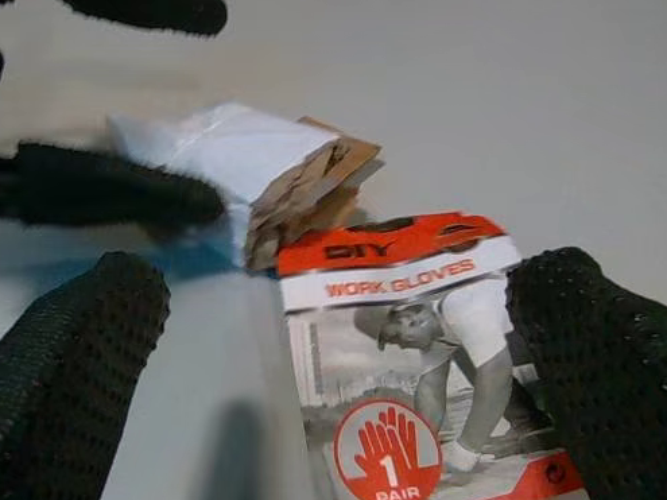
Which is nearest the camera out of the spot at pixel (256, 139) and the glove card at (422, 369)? the glove card at (422, 369)
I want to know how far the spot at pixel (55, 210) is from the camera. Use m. roughly 0.145 m
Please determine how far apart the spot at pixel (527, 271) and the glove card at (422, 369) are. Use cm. roughly 4.5 cm
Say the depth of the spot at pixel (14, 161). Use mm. roughly 136 mm
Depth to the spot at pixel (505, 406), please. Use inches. roughly 5.1 in
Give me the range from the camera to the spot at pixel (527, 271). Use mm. roughly 101 mm
